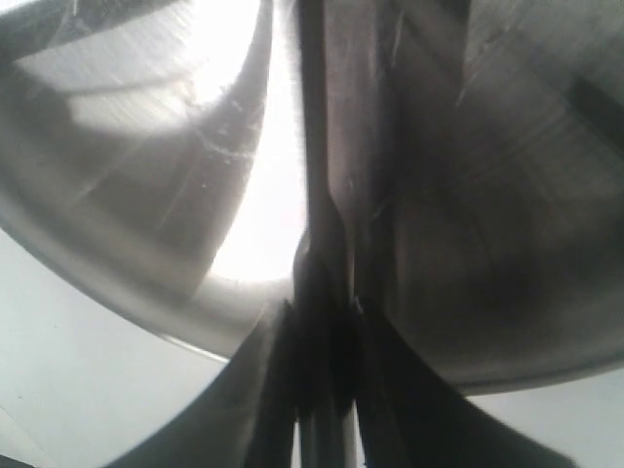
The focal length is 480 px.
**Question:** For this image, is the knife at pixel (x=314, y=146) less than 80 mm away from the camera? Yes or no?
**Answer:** No.

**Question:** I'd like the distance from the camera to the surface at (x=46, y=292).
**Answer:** 191 mm.

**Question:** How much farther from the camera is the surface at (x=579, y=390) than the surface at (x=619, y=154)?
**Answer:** 30 mm.

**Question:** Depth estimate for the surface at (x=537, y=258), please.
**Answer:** 119 mm.

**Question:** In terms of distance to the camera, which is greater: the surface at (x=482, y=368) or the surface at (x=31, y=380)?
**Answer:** The surface at (x=31, y=380).

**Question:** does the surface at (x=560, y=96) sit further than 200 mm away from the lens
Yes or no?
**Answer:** No.

